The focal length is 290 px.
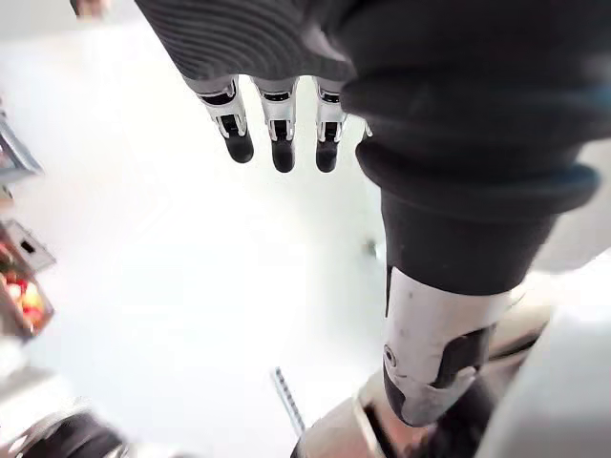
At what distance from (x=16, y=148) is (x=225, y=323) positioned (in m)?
0.66

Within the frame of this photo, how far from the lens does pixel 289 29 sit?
0.214 feet

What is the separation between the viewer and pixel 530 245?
0.206ft

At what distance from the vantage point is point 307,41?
0.207 ft

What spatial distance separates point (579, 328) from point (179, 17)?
0.590ft

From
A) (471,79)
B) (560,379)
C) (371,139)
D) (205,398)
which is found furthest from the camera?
(205,398)

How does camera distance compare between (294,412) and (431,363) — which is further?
(294,412)

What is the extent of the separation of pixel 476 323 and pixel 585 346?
3.37 inches

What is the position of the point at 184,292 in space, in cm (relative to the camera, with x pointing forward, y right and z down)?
(82.4, -36.7, 15.5)

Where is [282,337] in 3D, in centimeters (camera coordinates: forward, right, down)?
(91.8, -10.0, 31.6)

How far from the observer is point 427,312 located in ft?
0.25

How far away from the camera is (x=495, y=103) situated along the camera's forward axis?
4.6cm

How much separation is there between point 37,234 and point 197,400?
60.4 centimetres

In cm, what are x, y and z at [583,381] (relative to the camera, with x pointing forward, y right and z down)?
(11.2, 10.6, 5.6)

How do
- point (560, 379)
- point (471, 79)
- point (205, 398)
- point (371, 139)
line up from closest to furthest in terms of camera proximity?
point (471, 79) < point (371, 139) < point (560, 379) < point (205, 398)

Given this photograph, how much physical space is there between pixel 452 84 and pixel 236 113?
117 millimetres

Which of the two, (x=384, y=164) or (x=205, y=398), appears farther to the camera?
(x=205, y=398)

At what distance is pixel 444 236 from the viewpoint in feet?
0.21

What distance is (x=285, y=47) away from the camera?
71 millimetres

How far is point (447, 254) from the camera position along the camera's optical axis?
6.6cm

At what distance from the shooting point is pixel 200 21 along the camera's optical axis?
0.07 meters

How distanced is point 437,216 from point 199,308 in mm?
876
